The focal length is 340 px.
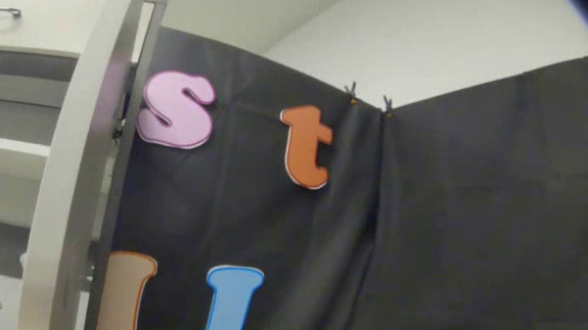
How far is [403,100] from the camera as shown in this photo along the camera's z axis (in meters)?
1.20

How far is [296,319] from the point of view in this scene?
0.81 m

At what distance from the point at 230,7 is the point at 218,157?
144.9 cm

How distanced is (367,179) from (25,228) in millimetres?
960

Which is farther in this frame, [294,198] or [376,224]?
[376,224]

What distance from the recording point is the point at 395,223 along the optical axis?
39.03 inches

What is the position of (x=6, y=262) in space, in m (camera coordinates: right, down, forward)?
(-0.543, 0.209, 0.426)

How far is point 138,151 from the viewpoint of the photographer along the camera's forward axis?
0.68 meters

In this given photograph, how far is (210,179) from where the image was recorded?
0.76 meters

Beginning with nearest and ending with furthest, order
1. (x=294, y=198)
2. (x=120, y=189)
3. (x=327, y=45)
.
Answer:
(x=120, y=189)
(x=294, y=198)
(x=327, y=45)

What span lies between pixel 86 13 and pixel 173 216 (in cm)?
51.1

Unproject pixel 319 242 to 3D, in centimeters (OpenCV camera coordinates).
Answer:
(8.0, 23.9, 90.7)

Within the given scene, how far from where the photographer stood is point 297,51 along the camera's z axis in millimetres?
1857

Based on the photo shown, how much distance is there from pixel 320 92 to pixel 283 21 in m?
1.12

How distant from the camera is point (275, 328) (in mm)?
784

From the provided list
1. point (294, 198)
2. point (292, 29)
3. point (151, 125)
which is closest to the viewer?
point (151, 125)

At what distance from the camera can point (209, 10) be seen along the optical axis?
5.844 ft

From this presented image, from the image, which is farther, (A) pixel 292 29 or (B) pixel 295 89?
(A) pixel 292 29

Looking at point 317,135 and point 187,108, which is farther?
point 317,135

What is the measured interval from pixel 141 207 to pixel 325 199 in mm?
518

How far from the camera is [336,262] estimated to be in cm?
90.7

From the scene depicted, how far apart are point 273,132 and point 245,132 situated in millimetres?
85

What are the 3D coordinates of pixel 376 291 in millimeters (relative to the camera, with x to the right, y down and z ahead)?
(281, 405, 922)
